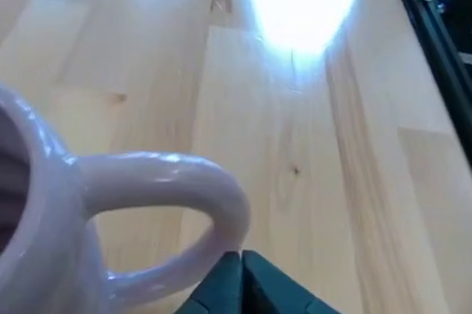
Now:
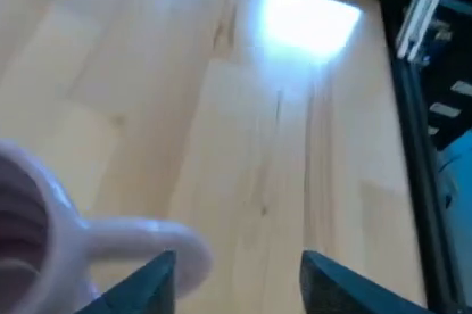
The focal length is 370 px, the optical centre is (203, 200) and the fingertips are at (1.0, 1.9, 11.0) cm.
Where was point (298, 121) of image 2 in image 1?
[317, 79]
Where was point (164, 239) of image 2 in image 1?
[187, 170]
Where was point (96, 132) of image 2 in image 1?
[93, 113]
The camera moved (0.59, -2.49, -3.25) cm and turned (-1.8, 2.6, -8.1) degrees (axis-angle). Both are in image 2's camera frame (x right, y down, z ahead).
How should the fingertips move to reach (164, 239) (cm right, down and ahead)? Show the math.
Same point in image 1: (187, 170)
Lens distortion: small
Corrected for the turn = (187, 170) rotated by (1.8, -2.6, 8.1) degrees = (175, 155)
Shift in y = 155 - 239 = -84 px
Pixels from centre = 155 - 200 = -45 px
Depth = (focal length * move down - pixels from centre * move ahead) / shift = (370 * (-2.49) - (-45) * (-3.25)) / (-84) = (-921.3 - 146.25) / (-84) = -1067.55 / (-84) = 12.7 cm
Right of the camera = (x - centre x) * depth / focal length = (164 - 203) * 12.7 / 370 = -1.3 cm
Down from the camera = (y - centre y) * depth / focal length = (239 - 200) * 12.7 / 370 = 1.3 cm
From the fingertips = (right, down, depth) - fingertips = (-1.3, 1.3, 12.7) - (1.0, 1.9, 11.0) = (-2.3, -0.6, 1.7) cm
If I closed now, would that point be between the fingertips? no
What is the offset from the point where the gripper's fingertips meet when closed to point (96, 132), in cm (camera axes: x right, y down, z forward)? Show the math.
Same point in image 1: (93, 113)
Lens distortion: small
Corrected for the turn = (93, 113) rotated by (1.8, -2.6, 8.1) degrees = (88, 83)
Shift in y = 83 - 132 = -49 px
Pixels from centre = 83 - 200 = -117 px
Depth = (focal length * move down - pixels from centre * move ahead) / shift = (370 * (-2.49) - (-117) * (-3.25)) / (-49) = (-921.3 - 380.25) / (-49) = -1301.55 / (-49) = 26.6 cm
Right of the camera = (x - centre x) * depth / focal length = (96 - 203) * 26.6 / 370 = -7.7 cm
Down from the camera = (y - centre y) * depth / focal length = (132 - 200) * 26.6 / 370 = -4.9 cm
From the fingertips = (right, down, depth) - fingertips = (-7.7, -4.9, 26.6) - (1.0, 1.9, 11.0) = (-8.7, -6.8, 15.6) cm
If I closed now, would that point be between the fingertips? no
